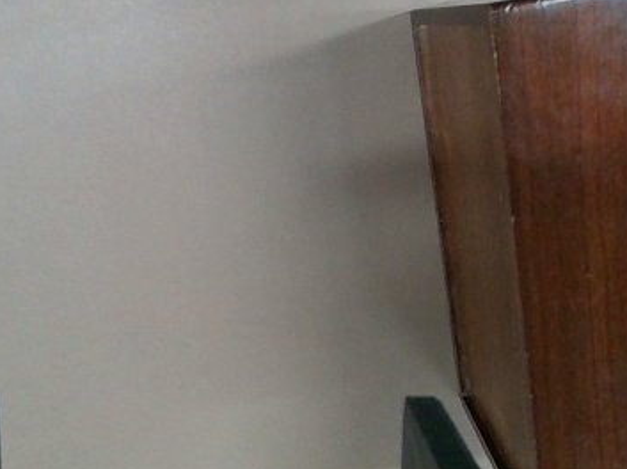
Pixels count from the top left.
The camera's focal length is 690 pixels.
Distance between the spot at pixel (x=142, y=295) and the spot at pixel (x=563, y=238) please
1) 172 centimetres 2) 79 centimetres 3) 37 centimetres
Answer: 3
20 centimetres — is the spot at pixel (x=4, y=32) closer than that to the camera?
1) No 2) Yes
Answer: 1
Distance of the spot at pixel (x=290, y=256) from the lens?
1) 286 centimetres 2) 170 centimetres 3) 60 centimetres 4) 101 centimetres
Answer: 3
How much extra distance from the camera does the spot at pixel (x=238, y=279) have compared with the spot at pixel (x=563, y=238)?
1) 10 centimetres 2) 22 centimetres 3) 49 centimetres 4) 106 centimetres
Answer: 2
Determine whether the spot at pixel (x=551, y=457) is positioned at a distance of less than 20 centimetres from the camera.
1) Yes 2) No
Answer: 2
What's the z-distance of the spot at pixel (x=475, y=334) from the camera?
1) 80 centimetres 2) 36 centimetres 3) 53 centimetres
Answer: 3
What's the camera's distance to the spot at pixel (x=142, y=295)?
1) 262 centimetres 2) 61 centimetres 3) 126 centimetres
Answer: 2
